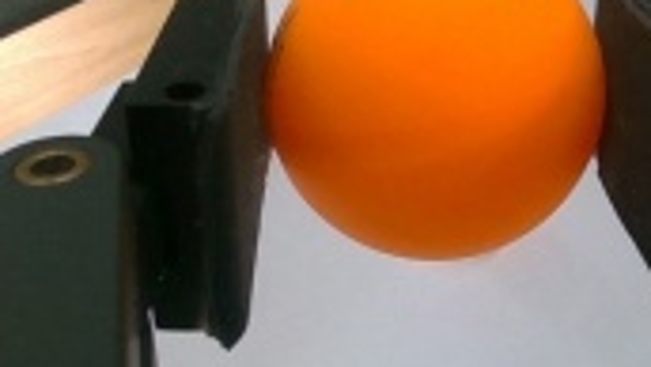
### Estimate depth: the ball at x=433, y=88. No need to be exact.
Around 97 millimetres.

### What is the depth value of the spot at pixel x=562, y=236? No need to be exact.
That's 377 millimetres.

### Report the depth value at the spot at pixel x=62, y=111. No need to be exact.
That's 442 millimetres.

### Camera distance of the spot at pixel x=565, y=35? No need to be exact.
The spot at pixel x=565, y=35 sits about 101 millimetres away.

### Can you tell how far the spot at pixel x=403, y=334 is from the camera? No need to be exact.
Approximately 347 millimetres.

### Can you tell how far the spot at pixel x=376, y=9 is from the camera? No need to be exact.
100 millimetres, roughly.

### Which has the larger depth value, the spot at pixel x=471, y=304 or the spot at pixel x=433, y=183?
The spot at pixel x=471, y=304 is the more distant one.

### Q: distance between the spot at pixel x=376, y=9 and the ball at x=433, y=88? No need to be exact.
They're about 12 millimetres apart.

